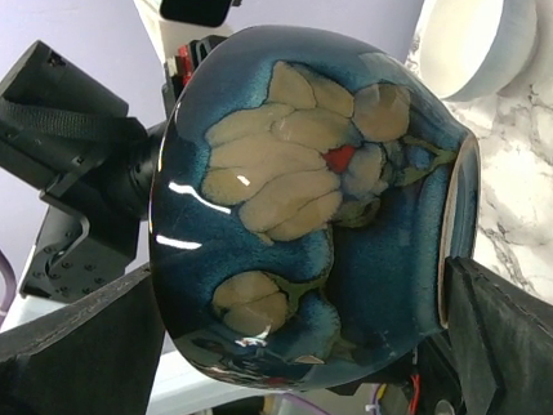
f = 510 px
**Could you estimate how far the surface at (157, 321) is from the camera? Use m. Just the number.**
0.142

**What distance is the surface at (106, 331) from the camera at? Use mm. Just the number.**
110

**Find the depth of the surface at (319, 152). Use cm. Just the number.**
12.3

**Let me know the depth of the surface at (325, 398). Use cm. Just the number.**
72.0

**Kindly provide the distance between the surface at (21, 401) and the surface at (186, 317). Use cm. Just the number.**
5.1

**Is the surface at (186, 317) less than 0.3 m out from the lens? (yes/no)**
yes

